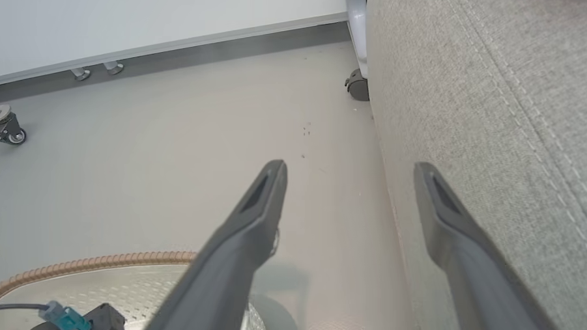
### Can you tell how far the seat @ (573, 139) is from the camera?
A) 11cm
B) 5cm
A) 11cm

### Measure how much further back the spot at pixel (18, 93) is relative to the castor leg @ (357, 86).
A) 30cm
B) 135cm
C) 63cm
A) 30cm

### how much further is the spot at pixel (377, 207) than the spot at pixel (554, 47) from the cam
A) 18cm
B) 34cm
B) 34cm

### From the castor leg @ (357, 86), how far is the seat @ (573, 139)?
A) 11cm
B) 30cm
C) 49cm
D) 18cm
C) 49cm

